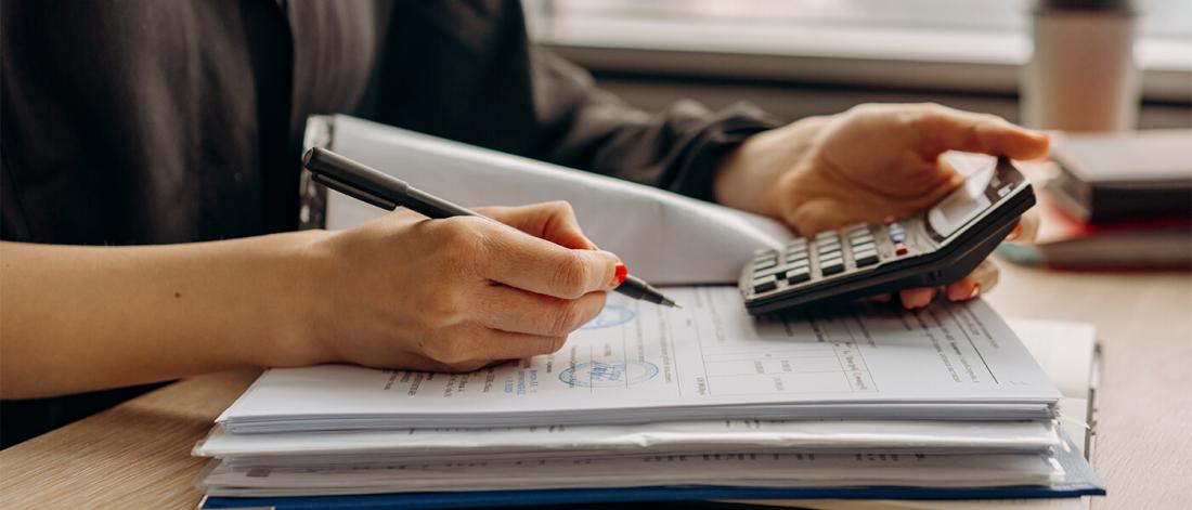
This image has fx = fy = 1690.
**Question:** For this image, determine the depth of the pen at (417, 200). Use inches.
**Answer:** 23.6 in

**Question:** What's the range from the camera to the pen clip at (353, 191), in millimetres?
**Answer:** 594 mm

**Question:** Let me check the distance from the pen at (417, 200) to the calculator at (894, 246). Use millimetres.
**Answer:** 188 mm

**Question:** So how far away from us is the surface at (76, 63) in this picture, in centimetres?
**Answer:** 64.9 cm

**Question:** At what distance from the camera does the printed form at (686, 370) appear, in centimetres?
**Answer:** 58.4 cm

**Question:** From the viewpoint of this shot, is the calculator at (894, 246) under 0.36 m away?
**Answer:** no

